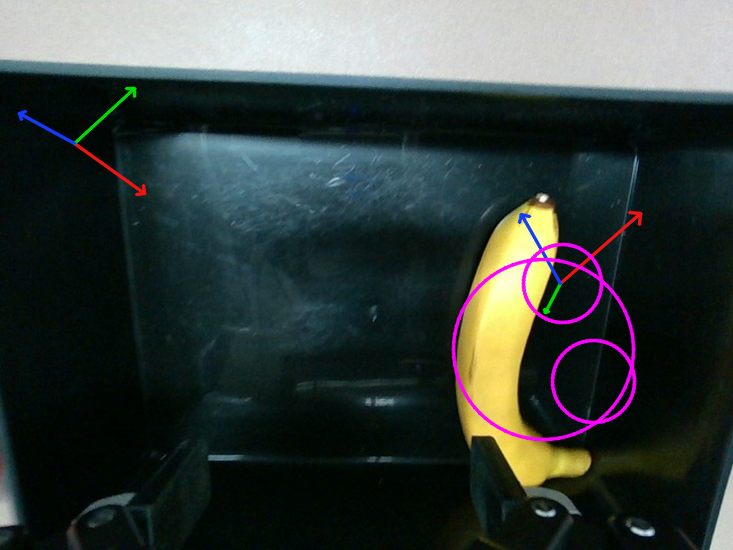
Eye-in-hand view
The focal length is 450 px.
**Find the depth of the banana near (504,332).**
approx. 9.8 in

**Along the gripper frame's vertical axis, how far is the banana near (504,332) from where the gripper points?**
up 1.0 in

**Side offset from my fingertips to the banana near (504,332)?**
right 3.4 in

